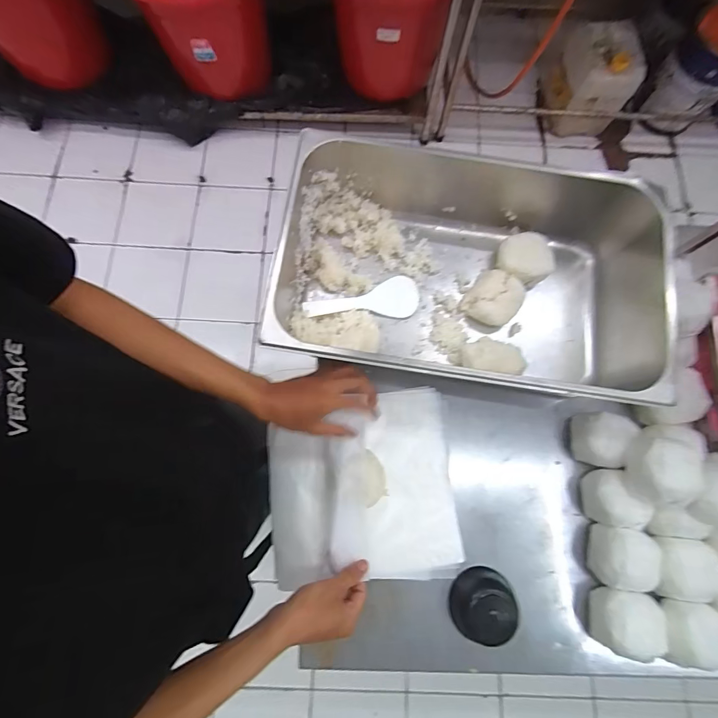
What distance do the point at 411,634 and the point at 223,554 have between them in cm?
28.7

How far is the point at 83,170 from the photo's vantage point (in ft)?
5.503

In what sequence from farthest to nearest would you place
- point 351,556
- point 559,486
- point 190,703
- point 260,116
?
point 260,116 → point 559,486 → point 351,556 → point 190,703

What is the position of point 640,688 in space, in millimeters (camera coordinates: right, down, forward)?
(908, 1061, 1269)

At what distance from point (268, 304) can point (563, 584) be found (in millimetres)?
567

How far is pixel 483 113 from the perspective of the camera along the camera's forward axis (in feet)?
5.480

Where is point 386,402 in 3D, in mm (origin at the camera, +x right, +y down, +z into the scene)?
(42, 67, 610)

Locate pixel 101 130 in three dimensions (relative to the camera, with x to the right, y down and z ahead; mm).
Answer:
(-1113, -989, 1703)

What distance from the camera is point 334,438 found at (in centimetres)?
54.6

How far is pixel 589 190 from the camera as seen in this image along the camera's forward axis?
22.53 inches

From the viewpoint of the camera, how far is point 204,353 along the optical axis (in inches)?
18.36

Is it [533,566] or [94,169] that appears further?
[94,169]

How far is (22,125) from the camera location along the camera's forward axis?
1.698 meters

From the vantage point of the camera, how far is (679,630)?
1.683 feet

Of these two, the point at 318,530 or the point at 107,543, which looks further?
the point at 318,530

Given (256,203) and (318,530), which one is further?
(256,203)

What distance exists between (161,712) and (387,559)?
297 millimetres

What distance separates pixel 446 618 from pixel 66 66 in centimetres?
222.7

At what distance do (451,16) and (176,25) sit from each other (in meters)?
0.946

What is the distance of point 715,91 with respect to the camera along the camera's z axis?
1565 mm

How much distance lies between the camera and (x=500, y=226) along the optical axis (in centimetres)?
66.7

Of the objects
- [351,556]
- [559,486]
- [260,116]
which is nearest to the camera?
[351,556]

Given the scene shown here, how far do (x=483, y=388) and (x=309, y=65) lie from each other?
1632mm
